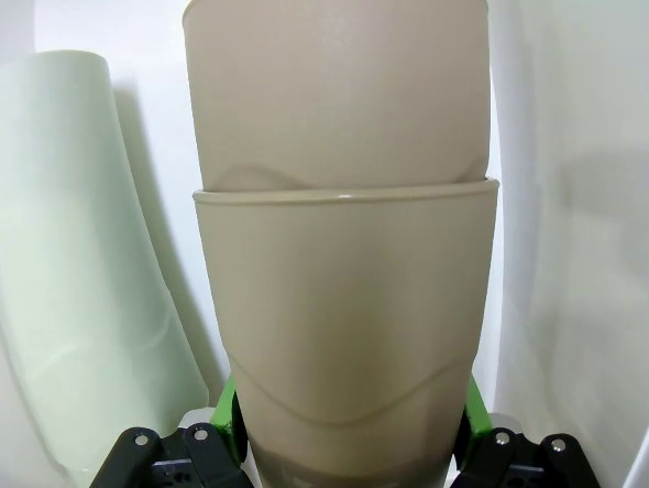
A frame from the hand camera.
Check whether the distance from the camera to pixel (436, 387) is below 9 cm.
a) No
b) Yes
b
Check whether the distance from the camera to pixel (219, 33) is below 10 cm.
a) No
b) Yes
b
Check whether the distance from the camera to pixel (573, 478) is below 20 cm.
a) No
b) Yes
b
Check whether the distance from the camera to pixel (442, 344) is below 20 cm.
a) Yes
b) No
a
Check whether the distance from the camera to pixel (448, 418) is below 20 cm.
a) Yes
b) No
a
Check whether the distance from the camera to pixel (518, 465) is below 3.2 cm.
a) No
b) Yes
a
